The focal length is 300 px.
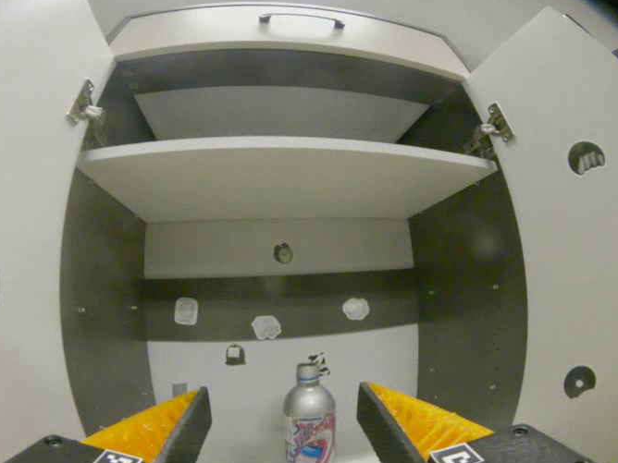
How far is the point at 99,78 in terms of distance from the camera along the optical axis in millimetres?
207

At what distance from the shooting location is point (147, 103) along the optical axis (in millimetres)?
343

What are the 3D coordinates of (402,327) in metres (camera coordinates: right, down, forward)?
(0.173, 0.192, 0.488)

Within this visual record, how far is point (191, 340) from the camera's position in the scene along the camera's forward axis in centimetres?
41.0

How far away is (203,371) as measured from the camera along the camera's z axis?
1.307ft

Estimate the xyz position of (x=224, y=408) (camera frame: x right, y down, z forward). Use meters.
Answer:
(-0.134, 0.327, 0.386)

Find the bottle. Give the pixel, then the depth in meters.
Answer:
(310, 425), 0.260 meters

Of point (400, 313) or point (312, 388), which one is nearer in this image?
point (312, 388)

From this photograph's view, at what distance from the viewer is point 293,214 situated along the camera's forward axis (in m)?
0.484

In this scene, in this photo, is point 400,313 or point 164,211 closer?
point 164,211

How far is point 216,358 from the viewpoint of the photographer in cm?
41.0

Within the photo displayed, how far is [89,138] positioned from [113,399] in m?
0.322

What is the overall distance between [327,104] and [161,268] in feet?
1.287

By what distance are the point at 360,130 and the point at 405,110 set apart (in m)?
0.098

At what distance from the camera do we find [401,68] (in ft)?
1.039

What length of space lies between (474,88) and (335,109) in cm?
21.7

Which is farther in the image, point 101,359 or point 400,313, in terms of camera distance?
point 400,313

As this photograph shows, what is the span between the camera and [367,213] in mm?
501
